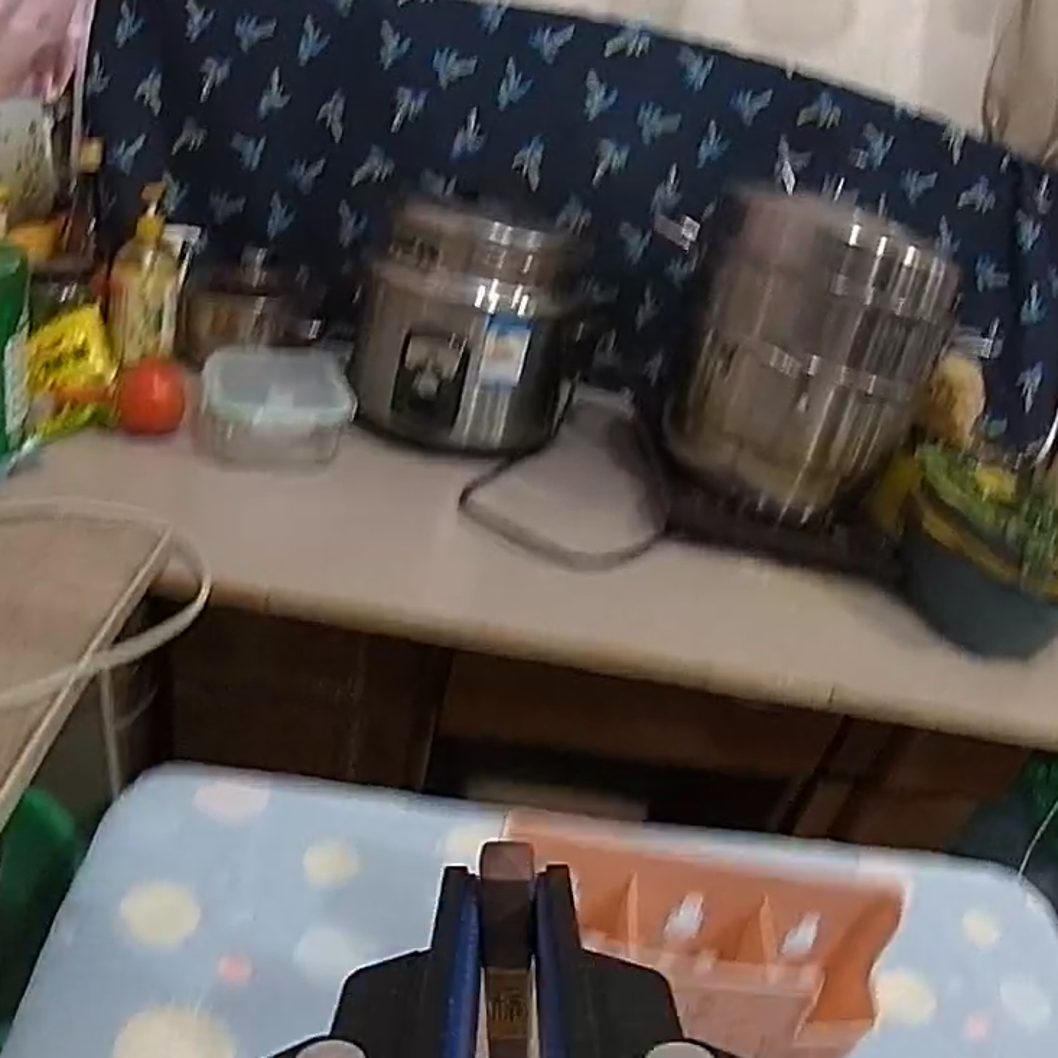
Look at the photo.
Q: Does moving the pink basket seen at <736, 937> to the image centre require increasing its x-coordinate?
A: no
Q: For someone behind the camera facing the same way, is the pink basket seen at <736, 937> on their left-hand side?
A: no
